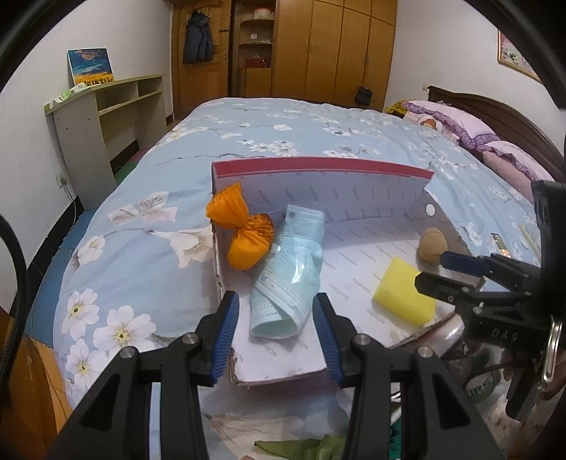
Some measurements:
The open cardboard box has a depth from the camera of 232 mm.
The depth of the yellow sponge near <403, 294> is 172 mm.
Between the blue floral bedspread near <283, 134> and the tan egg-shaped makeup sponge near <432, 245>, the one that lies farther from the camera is the blue floral bedspread.
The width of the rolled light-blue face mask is 53 mm.
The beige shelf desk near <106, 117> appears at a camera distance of 1049 mm.
